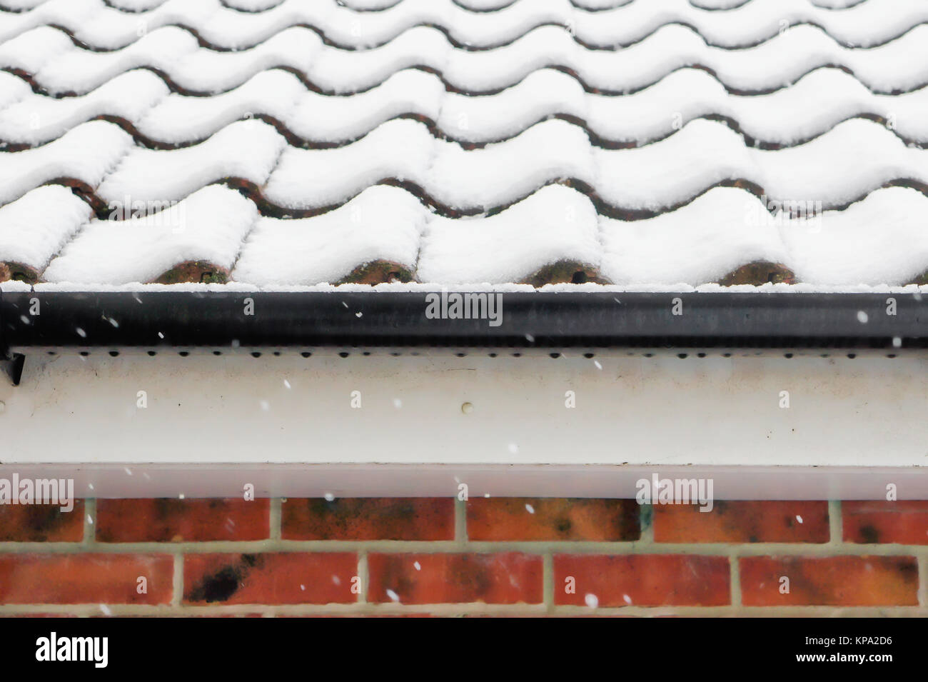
Is the red brick at (829, 581) nearer than 0.6 meters to the camera or not? Answer: no
camera to the spot at pixel (233, 392) distance pls Answer: 1.0 meters, roughly.
What's the distance from my viewpoint to the spot at pixel (26, 1)? Answer: Roughly 1.6 meters from the viewpoint.
How far back from the lens is the spot at pixel (467, 251)? Answer: It's roughly 1.0 meters from the lens.
What's the camera's distance to the spot at pixel (671, 88)? Answer: Maybe 1.3 meters.
distance from the spot at pixel (26, 1) to the red brick at (829, 581)? Answer: Approximately 1.4 meters.
